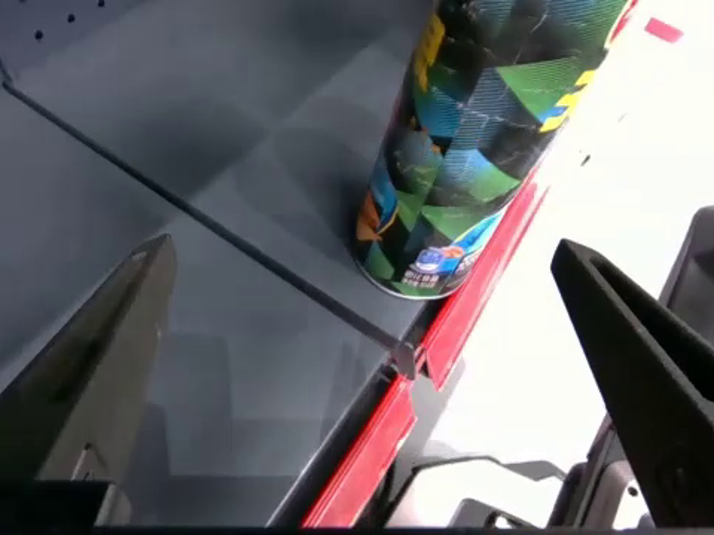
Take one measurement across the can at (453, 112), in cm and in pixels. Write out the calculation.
True size ~ 5.6 cm
Edges: (403, 82), (537, 162)
Size in pixels = sqrt((537 - 403)**2 + (162 - 82)**2) = 156 px
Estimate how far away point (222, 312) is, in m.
0.238
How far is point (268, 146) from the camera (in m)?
0.298
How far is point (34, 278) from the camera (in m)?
0.236
